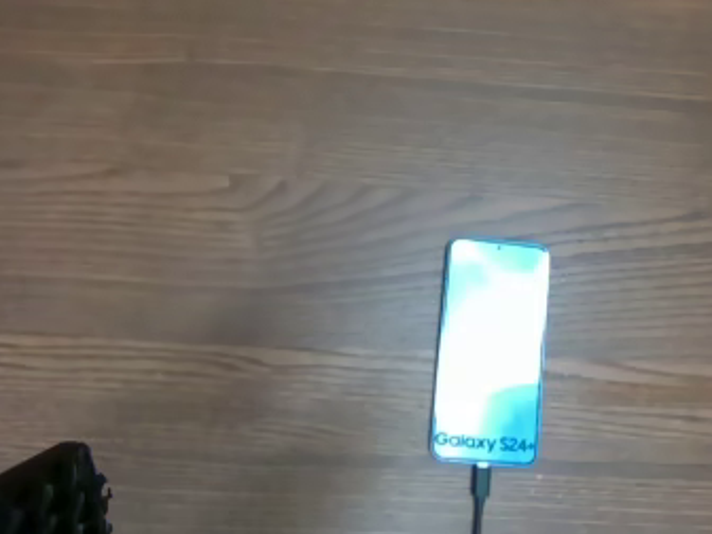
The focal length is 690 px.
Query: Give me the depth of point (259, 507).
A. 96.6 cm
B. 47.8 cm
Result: B.
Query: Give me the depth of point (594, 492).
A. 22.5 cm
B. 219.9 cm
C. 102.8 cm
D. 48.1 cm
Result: D.
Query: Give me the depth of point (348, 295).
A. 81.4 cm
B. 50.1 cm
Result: B.
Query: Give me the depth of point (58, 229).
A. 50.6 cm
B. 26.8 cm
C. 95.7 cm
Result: A.
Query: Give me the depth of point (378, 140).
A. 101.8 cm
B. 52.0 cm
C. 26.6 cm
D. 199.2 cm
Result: B.
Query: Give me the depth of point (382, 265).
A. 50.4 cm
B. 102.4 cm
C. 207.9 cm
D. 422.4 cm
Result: A.
